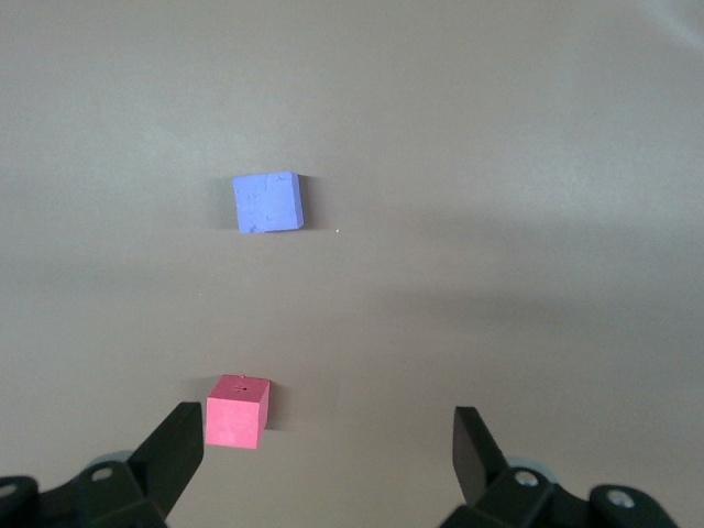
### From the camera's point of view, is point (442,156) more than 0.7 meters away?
no

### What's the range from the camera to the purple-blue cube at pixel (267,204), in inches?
17.4 inches

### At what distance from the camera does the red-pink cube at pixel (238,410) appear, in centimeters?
48.3 centimeters

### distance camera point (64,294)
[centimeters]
51.8 centimeters

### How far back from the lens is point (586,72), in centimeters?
47.3 centimeters

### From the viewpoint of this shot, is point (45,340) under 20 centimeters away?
no

